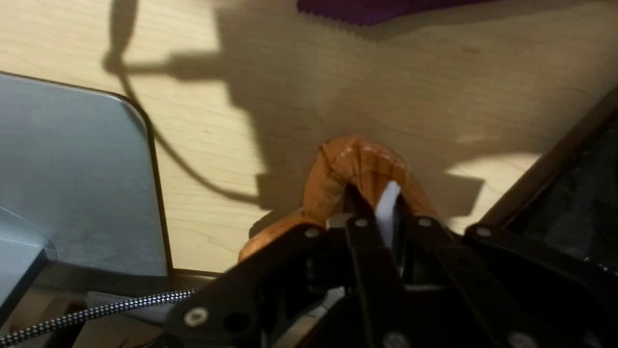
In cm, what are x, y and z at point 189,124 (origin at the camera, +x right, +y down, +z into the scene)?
(-6.8, -2.8, 19.7)

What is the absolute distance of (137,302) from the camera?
25.7cm

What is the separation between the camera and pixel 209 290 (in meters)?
0.09

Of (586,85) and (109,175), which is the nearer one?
(586,85)

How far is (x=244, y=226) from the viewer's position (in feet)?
0.83

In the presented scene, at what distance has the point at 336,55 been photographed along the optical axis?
6.49 inches

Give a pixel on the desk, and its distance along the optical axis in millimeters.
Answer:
[207, 131], 199 millimeters

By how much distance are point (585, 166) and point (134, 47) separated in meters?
0.23

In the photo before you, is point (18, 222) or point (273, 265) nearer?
point (273, 265)

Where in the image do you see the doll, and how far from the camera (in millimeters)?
(355, 164), 161 millimeters

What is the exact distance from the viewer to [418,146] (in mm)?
196

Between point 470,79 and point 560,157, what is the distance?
0.07 meters

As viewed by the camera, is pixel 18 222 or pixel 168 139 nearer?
pixel 168 139

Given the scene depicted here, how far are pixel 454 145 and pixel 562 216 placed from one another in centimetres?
6.8

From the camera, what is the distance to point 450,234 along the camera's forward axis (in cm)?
12.4

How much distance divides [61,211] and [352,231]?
0.718 ft

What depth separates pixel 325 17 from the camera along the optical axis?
153mm

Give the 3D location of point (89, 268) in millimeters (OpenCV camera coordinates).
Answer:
(-176, 74, 281)

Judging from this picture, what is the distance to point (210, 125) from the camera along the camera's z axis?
19.7 centimetres
